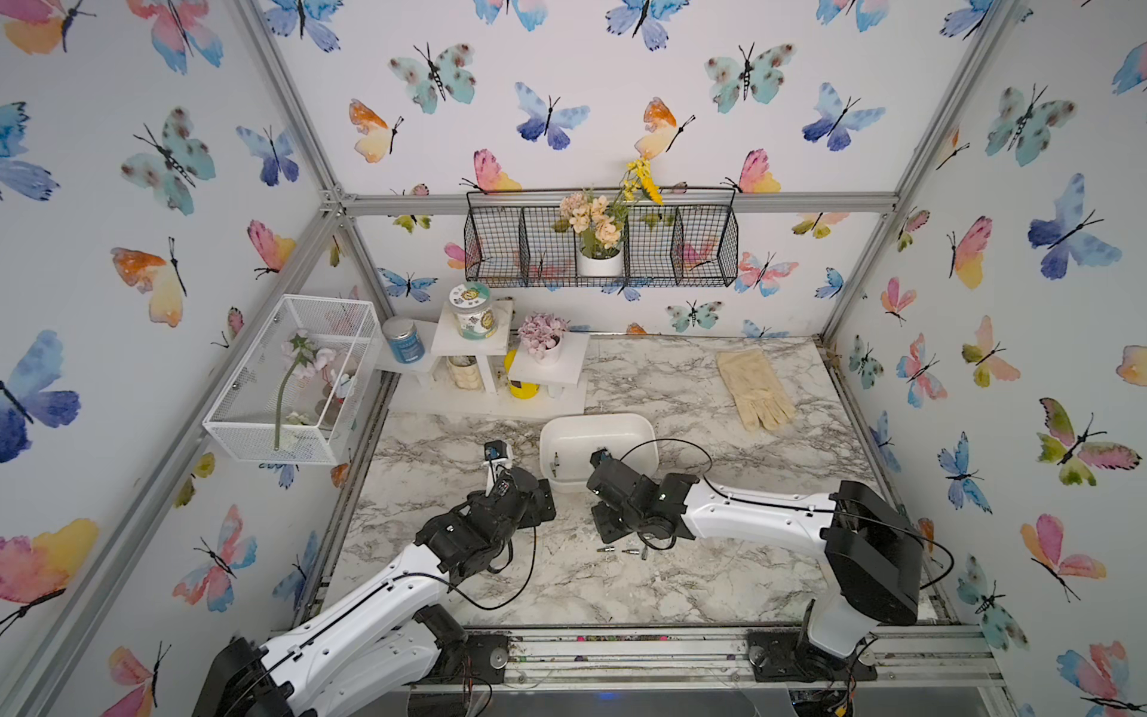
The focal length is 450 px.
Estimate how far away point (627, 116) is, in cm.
85.4
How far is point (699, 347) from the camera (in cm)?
121.5
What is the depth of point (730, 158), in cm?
91.6
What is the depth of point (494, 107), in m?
0.841
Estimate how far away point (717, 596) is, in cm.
82.4
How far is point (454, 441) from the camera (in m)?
1.029
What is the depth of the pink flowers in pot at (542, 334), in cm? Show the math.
Endpoints: (521, 326), (562, 342)
True size ~ 8.7 cm
Size in pixels = sqrt((562 - 521)**2 + (342 - 326)**2) = 44 px
Depth = focal length * true size / size in pixels = 450 * 8.7 / 44 = 89.0 cm
